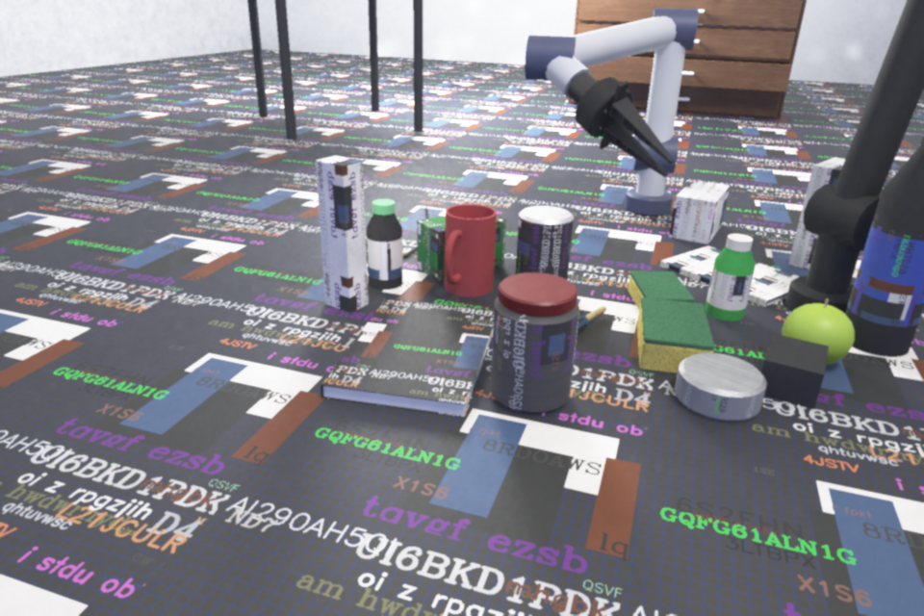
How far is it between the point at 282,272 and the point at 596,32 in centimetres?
63.9

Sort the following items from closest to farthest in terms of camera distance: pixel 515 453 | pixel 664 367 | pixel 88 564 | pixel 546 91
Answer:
pixel 88 564 → pixel 515 453 → pixel 664 367 → pixel 546 91

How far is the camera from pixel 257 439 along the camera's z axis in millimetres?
618

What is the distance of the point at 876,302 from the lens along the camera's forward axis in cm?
77.7

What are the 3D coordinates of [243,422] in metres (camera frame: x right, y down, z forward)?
(-0.210, 0.110, 0.642)

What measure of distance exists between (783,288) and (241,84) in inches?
100.07

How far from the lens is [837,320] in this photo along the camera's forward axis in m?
0.74

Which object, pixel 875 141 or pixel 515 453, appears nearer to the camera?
pixel 515 453

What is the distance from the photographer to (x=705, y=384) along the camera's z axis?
2.161ft

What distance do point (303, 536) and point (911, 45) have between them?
0.83 m

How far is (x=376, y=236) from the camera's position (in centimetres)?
90.2

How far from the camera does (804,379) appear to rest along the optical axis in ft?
2.23

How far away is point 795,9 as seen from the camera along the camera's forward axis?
2.20 metres

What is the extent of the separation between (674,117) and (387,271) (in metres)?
0.65

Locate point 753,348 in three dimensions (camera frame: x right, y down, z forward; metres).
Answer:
(0.349, 0.049, 0.803)

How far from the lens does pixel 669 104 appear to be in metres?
1.21
